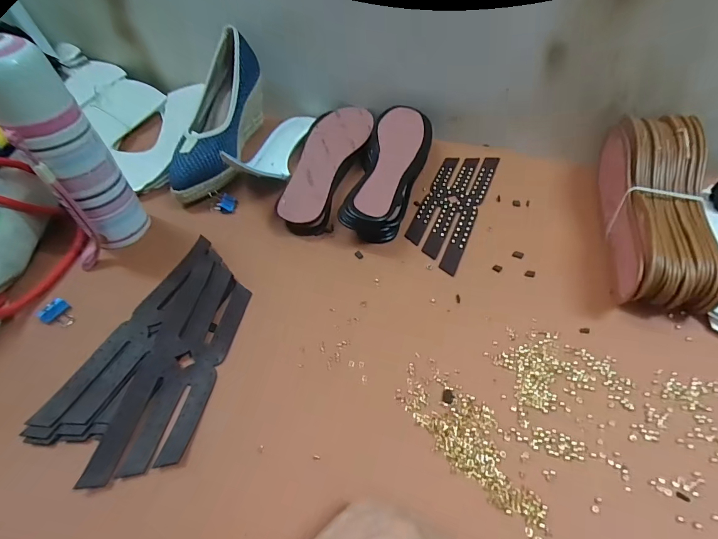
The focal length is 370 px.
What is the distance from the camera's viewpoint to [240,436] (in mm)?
299

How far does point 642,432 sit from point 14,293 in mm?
599

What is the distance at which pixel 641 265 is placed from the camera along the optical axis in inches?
12.99

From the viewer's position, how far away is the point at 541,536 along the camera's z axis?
10.21 inches

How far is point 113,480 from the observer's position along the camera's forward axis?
28.5 cm

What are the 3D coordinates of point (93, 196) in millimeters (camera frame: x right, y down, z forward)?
(-265, -73, 368)

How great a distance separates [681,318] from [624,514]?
8.02 inches

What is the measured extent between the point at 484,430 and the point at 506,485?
4.0 centimetres

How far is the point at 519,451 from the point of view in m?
0.293

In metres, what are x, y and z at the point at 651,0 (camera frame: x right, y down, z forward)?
(0.301, -0.277, 0.379)

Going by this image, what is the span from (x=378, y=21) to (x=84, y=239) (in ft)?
1.525

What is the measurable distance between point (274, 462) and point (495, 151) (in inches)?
18.87

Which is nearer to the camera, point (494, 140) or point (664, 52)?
point (664, 52)

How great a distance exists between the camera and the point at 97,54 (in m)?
0.597

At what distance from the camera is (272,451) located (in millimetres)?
295

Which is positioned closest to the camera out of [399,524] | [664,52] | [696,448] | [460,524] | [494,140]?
[399,524]

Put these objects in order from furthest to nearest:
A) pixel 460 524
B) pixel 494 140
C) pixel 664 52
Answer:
1. pixel 494 140
2. pixel 664 52
3. pixel 460 524

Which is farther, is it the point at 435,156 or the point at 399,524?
the point at 435,156

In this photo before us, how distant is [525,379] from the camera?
0.328 meters

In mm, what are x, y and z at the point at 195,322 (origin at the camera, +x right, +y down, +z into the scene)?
(-159, 52, 359)

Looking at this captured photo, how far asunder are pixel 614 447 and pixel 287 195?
39.7 cm

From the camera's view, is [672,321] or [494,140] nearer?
[672,321]

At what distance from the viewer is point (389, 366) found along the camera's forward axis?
1.108 feet
